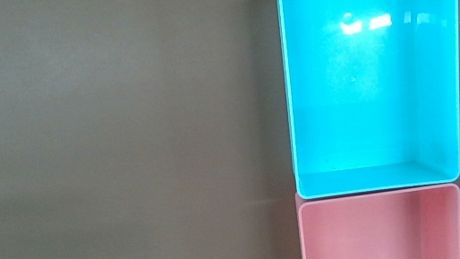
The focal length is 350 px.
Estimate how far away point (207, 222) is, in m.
0.604
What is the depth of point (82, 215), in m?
0.598
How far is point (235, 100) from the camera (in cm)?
57.2
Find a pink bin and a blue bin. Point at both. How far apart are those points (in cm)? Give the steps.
Pink bin: at (396, 239), depth ≈ 61.4 cm
Blue bin: at (369, 23), depth ≈ 55.6 cm
Difference in the image plane ≈ 37.0 cm
Depth difference = 61.4 - 55.6 = 5.8 cm
Total distance = √(difference in the image plane² + depth difference²) = √(37.0² + 5.8²) = 37.5 cm
